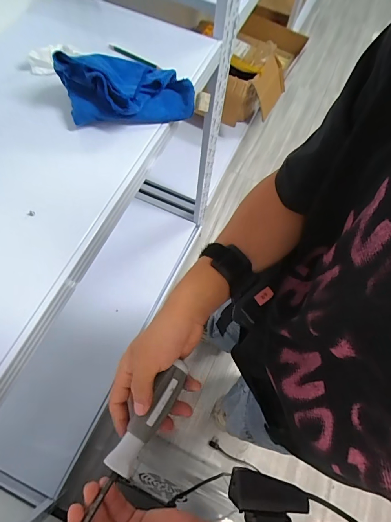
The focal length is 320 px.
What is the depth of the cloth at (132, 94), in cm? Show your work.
Edges: (62, 84), (195, 93)
True size ≈ 22.8 cm
Apparent size = √((195 − 62)² + (93 − 84)²) = 133 px
Depth = focal length × true size ÷ apparent size = 320 × 22.8 ÷ 133 = 54.9 cm
